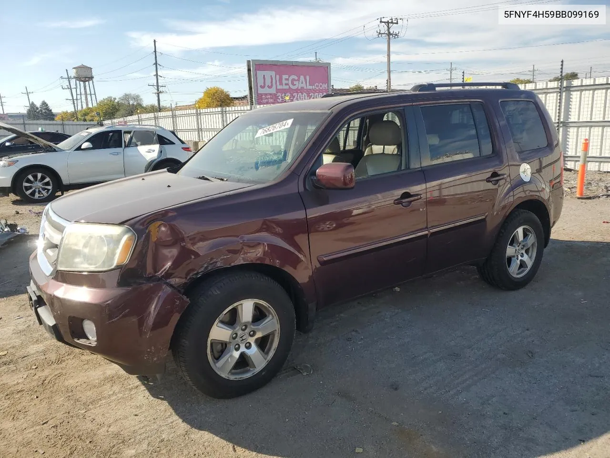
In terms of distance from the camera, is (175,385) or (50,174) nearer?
(175,385)

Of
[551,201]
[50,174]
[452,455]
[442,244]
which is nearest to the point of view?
[452,455]

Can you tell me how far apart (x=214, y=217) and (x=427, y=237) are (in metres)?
1.83

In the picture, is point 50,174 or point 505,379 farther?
point 50,174

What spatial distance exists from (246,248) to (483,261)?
101 inches

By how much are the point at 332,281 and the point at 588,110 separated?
516 inches

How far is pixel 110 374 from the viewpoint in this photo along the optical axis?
335cm

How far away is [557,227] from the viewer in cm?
718

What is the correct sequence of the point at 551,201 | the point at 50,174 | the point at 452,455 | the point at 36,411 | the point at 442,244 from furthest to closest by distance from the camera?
the point at 50,174 > the point at 551,201 > the point at 442,244 > the point at 36,411 > the point at 452,455

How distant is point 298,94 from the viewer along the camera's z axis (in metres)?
19.1

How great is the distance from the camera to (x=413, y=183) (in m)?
3.65

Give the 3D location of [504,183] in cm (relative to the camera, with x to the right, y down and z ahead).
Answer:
(182, -41, 426)

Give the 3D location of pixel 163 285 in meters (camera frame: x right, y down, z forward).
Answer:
(-0.79, 0.31, 2.60)

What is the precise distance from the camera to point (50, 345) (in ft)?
12.5

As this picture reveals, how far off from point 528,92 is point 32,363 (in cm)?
509

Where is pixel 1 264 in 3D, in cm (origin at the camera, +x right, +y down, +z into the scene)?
(-392, 46, 604)

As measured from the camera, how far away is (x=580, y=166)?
9086 mm

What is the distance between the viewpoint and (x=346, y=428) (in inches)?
107

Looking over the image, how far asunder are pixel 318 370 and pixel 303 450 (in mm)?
804

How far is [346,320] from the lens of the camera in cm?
412

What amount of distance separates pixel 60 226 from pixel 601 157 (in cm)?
1400

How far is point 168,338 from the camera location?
8.71 feet

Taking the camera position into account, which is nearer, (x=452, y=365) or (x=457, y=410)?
(x=457, y=410)
